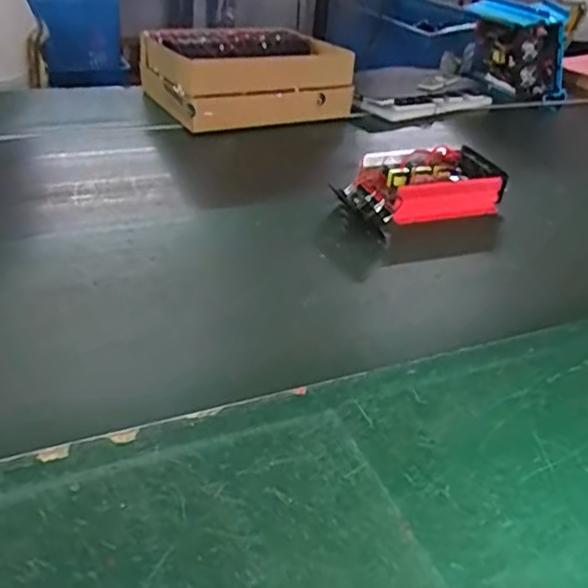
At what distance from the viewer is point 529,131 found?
4.902 ft

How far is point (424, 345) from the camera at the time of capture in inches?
33.08

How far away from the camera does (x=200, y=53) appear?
4.010 feet

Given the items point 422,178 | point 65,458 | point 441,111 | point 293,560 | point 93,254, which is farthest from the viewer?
point 441,111

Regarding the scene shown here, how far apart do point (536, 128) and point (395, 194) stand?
2.322ft

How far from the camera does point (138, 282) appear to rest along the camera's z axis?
2.730 feet

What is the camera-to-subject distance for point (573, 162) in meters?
1.447

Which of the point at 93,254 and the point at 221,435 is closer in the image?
the point at 221,435

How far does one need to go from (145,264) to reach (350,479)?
445 millimetres

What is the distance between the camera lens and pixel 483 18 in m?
1.545

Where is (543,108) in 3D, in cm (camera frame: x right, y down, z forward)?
(62.4, -46.3, 157.0)

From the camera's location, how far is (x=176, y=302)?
0.841 metres

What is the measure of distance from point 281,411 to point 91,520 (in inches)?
7.90

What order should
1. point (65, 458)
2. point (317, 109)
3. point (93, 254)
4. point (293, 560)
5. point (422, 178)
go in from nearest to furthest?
point (293, 560) < point (65, 458) < point (93, 254) < point (422, 178) < point (317, 109)

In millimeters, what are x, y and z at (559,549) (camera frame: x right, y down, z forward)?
(222, 213, 524)

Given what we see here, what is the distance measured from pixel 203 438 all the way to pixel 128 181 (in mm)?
578

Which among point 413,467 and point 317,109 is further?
point 317,109

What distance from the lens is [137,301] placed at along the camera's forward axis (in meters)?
0.818

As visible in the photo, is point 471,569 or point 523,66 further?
point 523,66

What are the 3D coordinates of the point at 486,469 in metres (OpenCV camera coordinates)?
(0.181, 0.165, 0.590)

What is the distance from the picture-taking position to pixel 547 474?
0.591 m

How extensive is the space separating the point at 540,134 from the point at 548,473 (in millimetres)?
1114

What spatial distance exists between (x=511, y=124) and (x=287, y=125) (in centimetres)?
57.9
